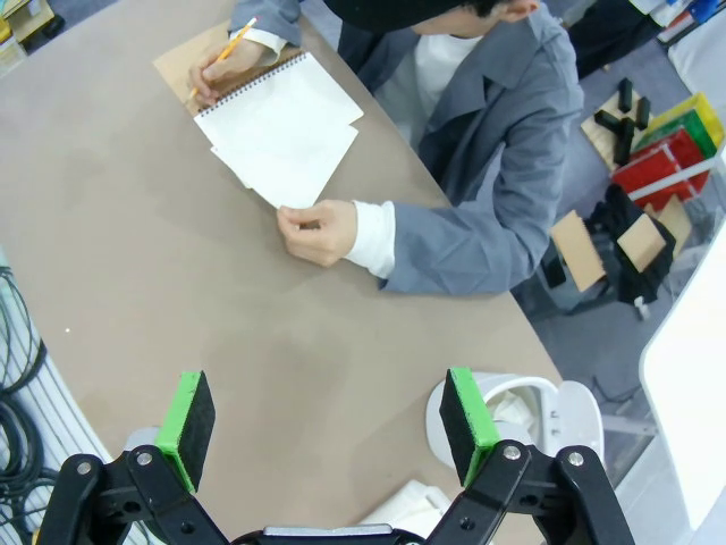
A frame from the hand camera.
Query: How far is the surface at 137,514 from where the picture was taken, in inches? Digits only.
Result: 3.1
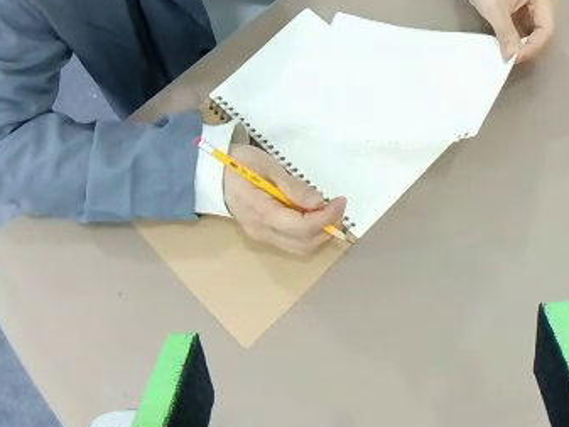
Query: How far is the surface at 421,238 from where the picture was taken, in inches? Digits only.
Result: 21.3
